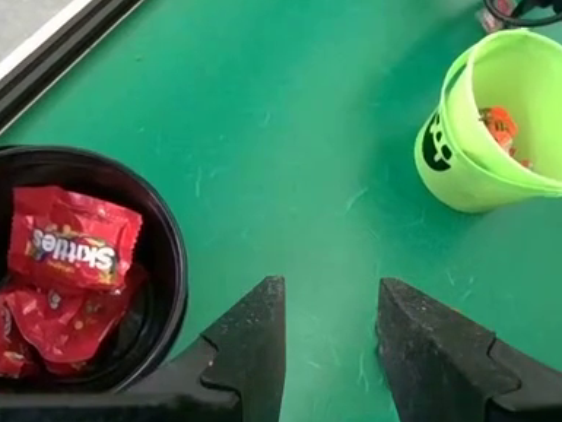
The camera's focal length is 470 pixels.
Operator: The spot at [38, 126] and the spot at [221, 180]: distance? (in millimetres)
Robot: About 154 millimetres.
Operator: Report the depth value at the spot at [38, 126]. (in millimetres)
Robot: It's roughly 389 millimetres from the lens.
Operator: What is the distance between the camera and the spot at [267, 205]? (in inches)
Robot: Depth: 16.4 inches.
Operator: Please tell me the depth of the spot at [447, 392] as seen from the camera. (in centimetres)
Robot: The spot at [447, 392] sits about 6.9 centimetres away.
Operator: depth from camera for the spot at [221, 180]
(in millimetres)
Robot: Roughly 414 millimetres from the viewpoint.
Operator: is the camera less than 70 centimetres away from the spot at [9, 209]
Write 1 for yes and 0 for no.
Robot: 1
